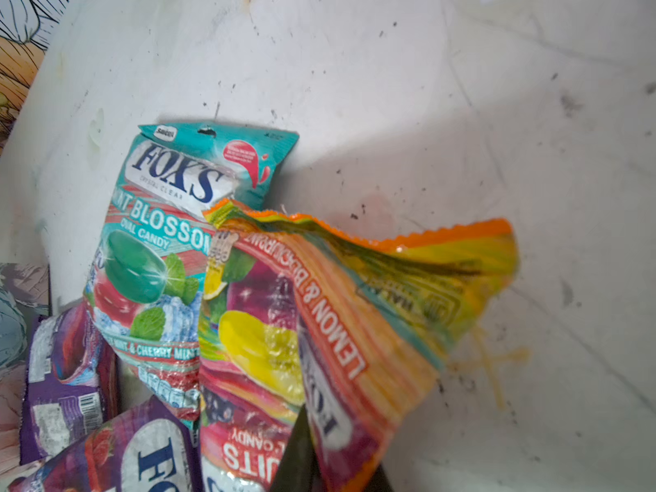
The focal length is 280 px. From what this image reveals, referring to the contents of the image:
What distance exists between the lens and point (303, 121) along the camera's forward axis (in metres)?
0.140

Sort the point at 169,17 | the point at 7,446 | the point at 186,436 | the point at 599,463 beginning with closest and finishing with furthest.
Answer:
the point at 599,463 → the point at 186,436 → the point at 169,17 → the point at 7,446

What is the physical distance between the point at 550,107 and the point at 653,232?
0.143 ft

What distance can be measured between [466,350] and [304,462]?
0.067 meters

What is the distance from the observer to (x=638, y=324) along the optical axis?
7.6 cm

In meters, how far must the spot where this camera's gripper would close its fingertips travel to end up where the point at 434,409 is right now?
0.043

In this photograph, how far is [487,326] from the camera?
0.309ft

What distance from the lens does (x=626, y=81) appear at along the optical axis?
81 mm

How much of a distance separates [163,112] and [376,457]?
9.47 inches

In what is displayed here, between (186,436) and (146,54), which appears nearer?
(186,436)

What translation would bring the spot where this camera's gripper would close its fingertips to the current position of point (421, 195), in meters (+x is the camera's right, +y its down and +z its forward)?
(0.037, -0.073, 0.017)

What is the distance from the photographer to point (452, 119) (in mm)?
104

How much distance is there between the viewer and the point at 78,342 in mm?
224

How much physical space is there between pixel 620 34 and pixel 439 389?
4.57 inches

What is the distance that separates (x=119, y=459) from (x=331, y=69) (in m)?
0.233

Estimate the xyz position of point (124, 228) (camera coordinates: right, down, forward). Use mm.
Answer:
(-118, -9, 161)

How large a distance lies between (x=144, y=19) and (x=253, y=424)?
0.944 feet

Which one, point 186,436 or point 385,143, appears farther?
point 186,436

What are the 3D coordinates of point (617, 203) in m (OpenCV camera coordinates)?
(0.083, -0.011, 0.080)

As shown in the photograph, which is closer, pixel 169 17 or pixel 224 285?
pixel 224 285

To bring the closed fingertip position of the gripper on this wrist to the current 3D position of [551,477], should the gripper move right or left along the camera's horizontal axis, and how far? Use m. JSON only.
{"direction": "right", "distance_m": 0.071}

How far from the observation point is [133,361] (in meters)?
0.157

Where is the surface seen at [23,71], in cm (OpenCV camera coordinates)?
(-41.4, -22.3, 39.0)

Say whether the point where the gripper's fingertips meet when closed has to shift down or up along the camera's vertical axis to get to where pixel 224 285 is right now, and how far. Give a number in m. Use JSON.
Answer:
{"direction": "up", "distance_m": 0.041}

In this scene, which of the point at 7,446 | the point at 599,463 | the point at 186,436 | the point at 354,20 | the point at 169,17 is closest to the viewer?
the point at 599,463

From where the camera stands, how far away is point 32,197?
14.81 inches

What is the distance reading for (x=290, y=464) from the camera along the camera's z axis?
0.062 meters
